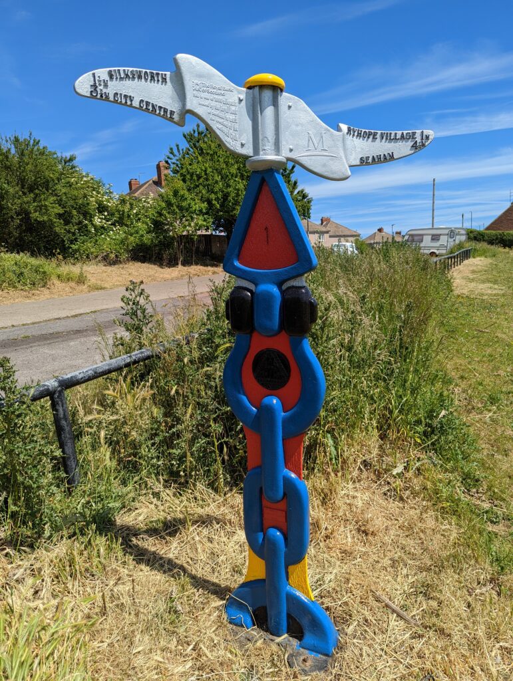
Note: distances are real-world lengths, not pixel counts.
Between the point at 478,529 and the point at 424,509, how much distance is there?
0.31m

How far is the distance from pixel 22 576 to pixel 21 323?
7.76 metres

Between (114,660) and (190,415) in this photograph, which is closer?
(114,660)

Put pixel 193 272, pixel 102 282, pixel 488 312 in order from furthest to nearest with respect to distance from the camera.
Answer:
1. pixel 193 272
2. pixel 102 282
3. pixel 488 312

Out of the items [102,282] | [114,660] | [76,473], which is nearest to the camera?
[114,660]

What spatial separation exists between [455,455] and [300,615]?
2025mm

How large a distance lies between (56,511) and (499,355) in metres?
5.95

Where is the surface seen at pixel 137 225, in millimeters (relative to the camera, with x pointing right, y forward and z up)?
(-5319, 21422, 5126)

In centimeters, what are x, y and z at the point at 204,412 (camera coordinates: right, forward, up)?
(-34, 314, -47)

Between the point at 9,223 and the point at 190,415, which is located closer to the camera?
the point at 190,415

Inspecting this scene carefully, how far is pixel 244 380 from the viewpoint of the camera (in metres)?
2.01

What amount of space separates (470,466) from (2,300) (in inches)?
461

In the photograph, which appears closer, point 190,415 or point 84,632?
point 84,632

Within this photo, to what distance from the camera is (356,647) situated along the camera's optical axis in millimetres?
2084

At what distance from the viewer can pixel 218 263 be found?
80.0 feet

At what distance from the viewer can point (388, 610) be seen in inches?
89.0

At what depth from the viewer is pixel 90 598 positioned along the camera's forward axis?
2.12 metres

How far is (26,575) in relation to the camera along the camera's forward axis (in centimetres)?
233

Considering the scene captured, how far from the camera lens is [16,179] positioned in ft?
53.3

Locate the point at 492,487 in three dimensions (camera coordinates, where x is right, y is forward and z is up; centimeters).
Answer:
(164, 333, -102)

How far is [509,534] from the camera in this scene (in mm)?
2889

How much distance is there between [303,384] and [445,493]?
1.77 metres

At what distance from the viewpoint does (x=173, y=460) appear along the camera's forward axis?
3049 millimetres
